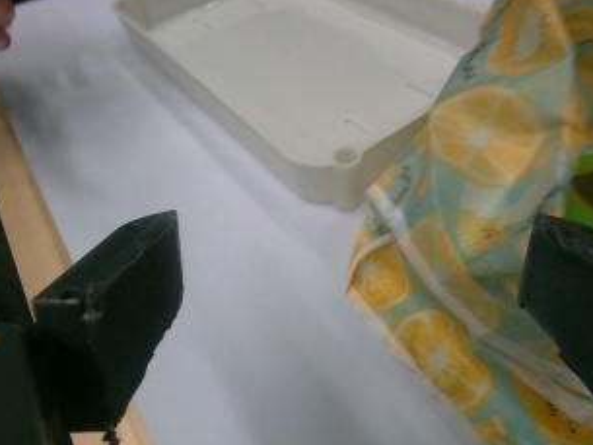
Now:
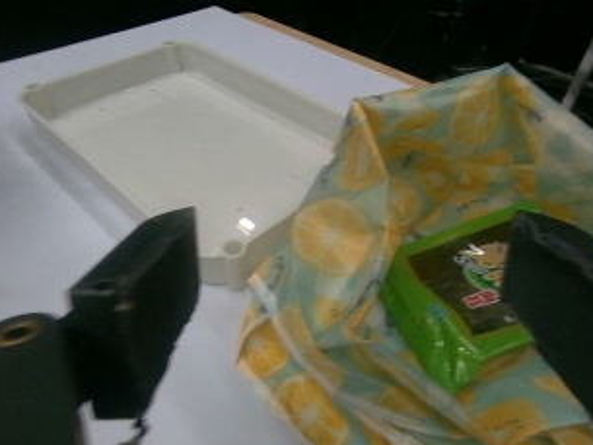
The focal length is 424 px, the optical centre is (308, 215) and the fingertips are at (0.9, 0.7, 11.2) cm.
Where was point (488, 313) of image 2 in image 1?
out of view
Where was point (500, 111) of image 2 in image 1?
out of view
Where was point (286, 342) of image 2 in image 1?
[419, 268]
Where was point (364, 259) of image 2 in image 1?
[530, 165]
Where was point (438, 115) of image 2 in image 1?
out of view
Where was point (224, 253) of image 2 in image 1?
[334, 162]
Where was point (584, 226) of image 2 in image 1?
out of view
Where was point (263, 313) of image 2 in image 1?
[380, 236]
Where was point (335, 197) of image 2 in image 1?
[488, 84]
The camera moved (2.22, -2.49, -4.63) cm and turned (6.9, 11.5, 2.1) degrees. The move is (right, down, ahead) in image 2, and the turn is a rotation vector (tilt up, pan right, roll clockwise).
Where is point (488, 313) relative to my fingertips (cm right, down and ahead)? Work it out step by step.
Match in image 1: out of view, so can't triangulate
Estimated depth ≈ 24.7 cm
Right of the camera = (x - centre x) × depth / focal length = (488 - 308) × 24.7 / 424 = 10.5 cm
Down from the camera = (y - centre y) × depth / focal length = (313 - 215) × 24.7 / 424 = 5.7 cm
From the fingertips = (right, down, depth) - fingertips = (10.5, 5.7, 24.7) - (0.9, 0.7, 11.2) = (9.6, 5.0, 13.5) cm
Would the fingertips close on that exact spot? no
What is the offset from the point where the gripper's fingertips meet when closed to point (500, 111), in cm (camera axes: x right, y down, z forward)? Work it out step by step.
Match in image 1: out of view, so can't triangulate
Estimated depth ≈ 28.6 cm
Right of the camera = (x - centre x) × depth / focal length = (500 - 308) × 28.6 / 424 = 13.0 cm
Down from the camera = (y - centre y) × depth / focal length = (111 - 215) × 28.6 / 424 = -7.0 cm
From the fingertips = (right, down, depth) - fingertips = (13.0, -7.0, 28.6) - (0.9, 0.7, 11.2) = (12.1, -7.7, 17.4) cm
Would the fingertips close on that exact spot? no
